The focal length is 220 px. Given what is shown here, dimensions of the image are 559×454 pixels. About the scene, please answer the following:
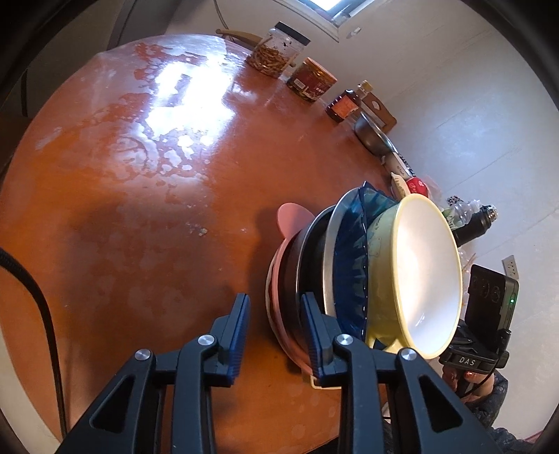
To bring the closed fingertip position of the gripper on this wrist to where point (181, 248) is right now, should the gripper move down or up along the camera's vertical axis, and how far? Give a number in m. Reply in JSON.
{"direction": "up", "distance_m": 0.032}

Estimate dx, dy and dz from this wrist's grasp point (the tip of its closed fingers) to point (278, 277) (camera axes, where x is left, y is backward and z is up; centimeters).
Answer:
(-0.1, -0.4, 1.3)

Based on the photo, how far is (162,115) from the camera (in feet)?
0.545

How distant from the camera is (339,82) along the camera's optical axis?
1094 mm

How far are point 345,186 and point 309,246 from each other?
0.247 metres

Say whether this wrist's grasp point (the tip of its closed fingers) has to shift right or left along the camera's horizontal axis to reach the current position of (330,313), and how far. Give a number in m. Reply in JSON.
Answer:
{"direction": "right", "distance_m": 0.027}

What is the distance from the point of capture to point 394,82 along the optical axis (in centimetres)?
103.1

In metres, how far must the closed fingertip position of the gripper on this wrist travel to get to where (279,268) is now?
0.020

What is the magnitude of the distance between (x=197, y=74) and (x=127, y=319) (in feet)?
1.088

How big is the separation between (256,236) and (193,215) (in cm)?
5.6

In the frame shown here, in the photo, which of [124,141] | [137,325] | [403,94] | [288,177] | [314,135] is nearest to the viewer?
[137,325]

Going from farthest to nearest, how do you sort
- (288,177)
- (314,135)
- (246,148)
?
1. (314,135)
2. (288,177)
3. (246,148)

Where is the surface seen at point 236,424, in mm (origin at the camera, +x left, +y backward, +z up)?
(27, -102, -119)

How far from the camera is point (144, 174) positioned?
135 mm

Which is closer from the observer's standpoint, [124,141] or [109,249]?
[109,249]

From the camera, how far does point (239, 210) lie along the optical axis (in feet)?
0.588

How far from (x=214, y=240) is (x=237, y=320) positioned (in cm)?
7.8

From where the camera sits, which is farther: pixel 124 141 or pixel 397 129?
pixel 397 129

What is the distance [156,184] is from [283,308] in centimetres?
12.8

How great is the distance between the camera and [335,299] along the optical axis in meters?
0.108

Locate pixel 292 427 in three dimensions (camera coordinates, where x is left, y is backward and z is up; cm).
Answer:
(-1.2, -12.2, -14.3)

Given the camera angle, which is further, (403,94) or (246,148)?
(403,94)

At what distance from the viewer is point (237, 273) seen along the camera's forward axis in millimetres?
154

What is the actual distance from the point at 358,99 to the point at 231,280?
1.866 ft

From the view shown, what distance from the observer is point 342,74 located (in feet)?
3.402

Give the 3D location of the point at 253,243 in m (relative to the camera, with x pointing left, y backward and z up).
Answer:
(0.019, -0.175, 0.000)

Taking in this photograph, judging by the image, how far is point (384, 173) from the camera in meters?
0.594
